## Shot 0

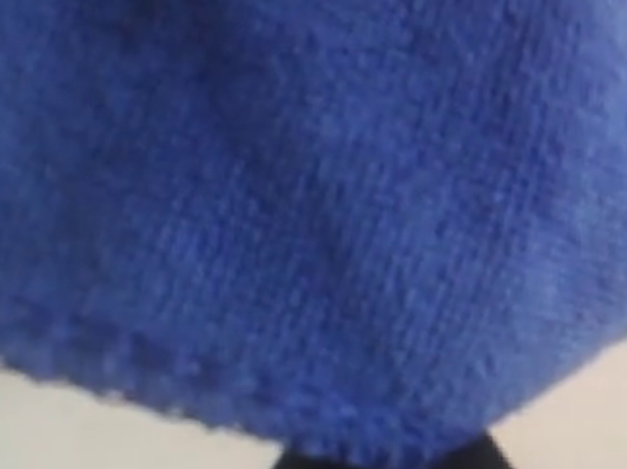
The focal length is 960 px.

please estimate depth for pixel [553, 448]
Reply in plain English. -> The scene depth at pixel [553, 448] is 26.4 centimeters.
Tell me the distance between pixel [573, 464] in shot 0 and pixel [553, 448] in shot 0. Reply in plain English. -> The distance of pixel [573, 464] in shot 0 from pixel [553, 448] in shot 0 is about 1.0 centimeters.
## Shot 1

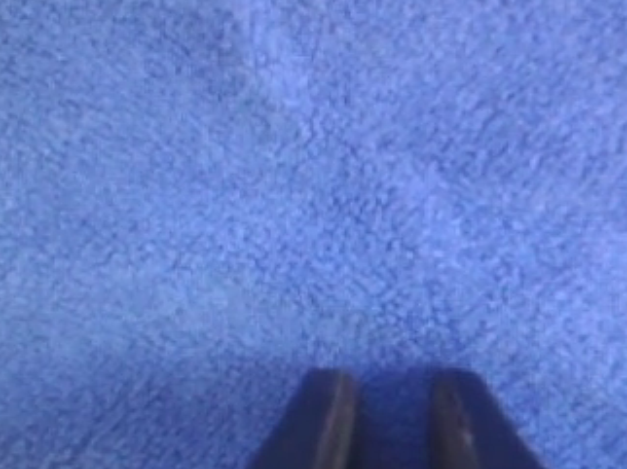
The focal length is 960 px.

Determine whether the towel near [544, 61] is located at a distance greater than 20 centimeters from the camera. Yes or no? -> no
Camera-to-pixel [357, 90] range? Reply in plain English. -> The z-distance from the camera to pixel [357, 90] is 11.5 centimeters.
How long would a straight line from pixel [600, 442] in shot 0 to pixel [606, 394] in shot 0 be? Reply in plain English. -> Straight-line distance, pixel [600, 442] in shot 0 to pixel [606, 394] in shot 0: 2.0 centimeters.
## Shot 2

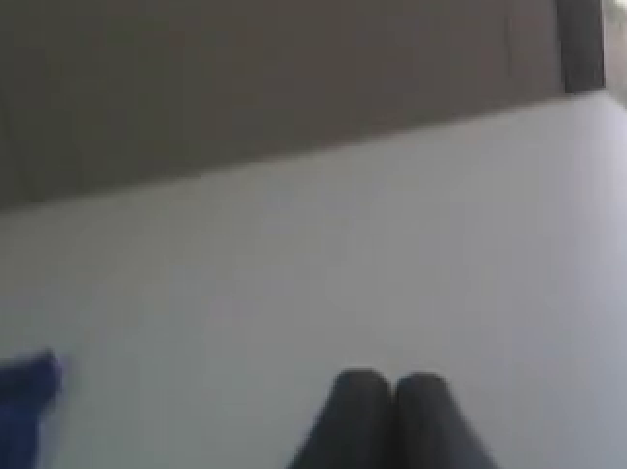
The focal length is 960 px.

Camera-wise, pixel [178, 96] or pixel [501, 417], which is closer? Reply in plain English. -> Of pixel [501, 417] and pixel [178, 96], the one nearer the lens is pixel [501, 417].
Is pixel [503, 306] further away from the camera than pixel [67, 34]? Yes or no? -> no
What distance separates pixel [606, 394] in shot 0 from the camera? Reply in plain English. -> The estimated depth of pixel [606, 394] in shot 0 from the camera is 25.3 centimeters.
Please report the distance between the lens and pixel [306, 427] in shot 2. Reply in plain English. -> Looking through the camera, pixel [306, 427] in shot 2 is about 44.0 centimeters away.
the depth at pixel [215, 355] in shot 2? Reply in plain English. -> The scene depth at pixel [215, 355] in shot 2 is 51.2 centimeters.
